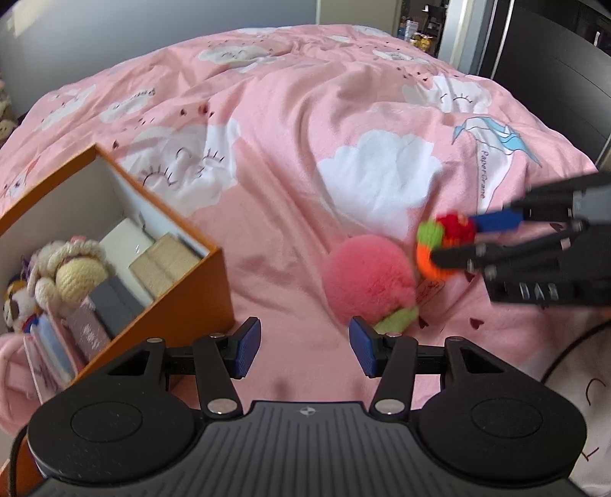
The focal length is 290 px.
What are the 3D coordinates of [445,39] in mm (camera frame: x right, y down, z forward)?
(1570, -2450, 2246)

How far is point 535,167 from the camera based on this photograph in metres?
0.206

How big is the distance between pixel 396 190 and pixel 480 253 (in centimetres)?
12.2

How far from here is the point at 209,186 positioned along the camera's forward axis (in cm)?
35.1

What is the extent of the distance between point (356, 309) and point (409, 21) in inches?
191.63

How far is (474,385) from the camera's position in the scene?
6.1 centimetres

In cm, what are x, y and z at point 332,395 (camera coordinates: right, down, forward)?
(2.1, 11.5, 21.5)

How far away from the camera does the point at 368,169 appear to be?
0.857ft

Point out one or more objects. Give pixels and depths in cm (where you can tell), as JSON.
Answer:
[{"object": "dark wardrobe", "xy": [553, 57]}, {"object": "pink cloud-print bedspread", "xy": [343, 133], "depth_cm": 27.3}, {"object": "fluffy pink pompom", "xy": [372, 281], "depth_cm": 22.6}, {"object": "orange box", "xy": [179, 301], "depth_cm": 16.3}]

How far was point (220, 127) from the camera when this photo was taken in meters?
0.379

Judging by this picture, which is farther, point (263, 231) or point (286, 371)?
point (263, 231)

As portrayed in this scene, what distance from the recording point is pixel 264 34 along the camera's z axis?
34.62 inches

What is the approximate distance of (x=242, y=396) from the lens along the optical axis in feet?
0.698

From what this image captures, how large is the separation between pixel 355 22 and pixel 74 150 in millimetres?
2288

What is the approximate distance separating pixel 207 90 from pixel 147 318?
21.74 inches

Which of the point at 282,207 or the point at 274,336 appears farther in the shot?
the point at 282,207

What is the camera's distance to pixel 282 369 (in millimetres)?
229

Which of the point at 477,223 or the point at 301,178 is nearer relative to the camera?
the point at 477,223
